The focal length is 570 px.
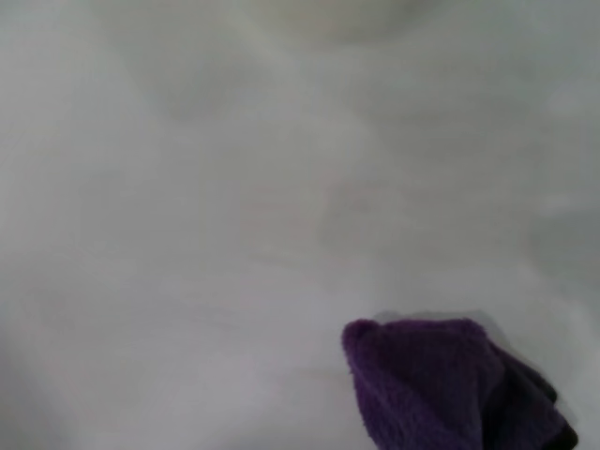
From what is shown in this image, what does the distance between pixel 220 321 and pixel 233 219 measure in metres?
0.050

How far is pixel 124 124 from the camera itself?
28.2 centimetres

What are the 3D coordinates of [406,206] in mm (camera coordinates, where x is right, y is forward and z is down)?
(47, 265, -9)

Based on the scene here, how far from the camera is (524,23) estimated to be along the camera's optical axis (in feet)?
0.828

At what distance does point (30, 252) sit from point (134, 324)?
0.065m

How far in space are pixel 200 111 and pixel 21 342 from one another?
0.150 metres

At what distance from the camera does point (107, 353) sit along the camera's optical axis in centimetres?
28.9

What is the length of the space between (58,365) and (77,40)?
0.534ft

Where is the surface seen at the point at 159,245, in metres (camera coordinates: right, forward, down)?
(-0.073, 0.282, 0.009)

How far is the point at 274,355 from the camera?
10.89 inches

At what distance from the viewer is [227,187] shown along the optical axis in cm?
27.6

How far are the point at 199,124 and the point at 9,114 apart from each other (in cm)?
9.7

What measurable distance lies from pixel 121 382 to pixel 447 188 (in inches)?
7.37

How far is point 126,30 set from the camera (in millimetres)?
279

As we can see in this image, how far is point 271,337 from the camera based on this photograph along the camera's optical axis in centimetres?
27.6

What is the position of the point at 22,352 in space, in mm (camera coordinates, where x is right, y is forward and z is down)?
(-145, 293, 64)

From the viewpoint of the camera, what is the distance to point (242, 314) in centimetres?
27.8

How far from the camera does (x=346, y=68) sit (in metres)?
0.264
